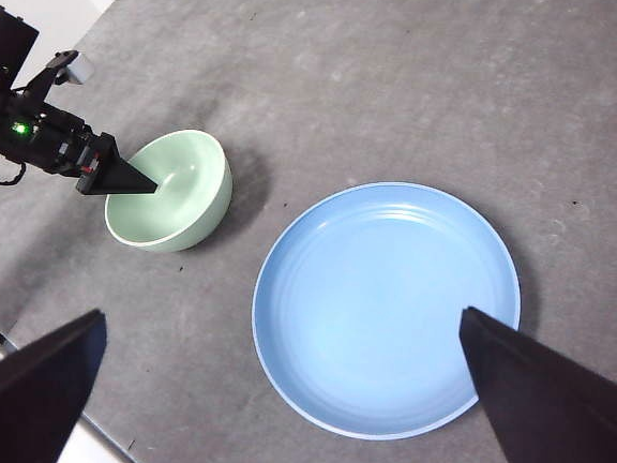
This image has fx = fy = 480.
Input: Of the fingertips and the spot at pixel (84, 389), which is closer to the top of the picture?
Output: The fingertips.
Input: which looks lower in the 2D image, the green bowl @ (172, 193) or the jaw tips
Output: The jaw tips.
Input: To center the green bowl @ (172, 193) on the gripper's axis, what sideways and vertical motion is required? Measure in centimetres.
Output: Left by 12.1 cm, then down by 10.5 cm.
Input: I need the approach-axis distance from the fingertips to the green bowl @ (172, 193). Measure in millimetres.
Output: ~396 mm.
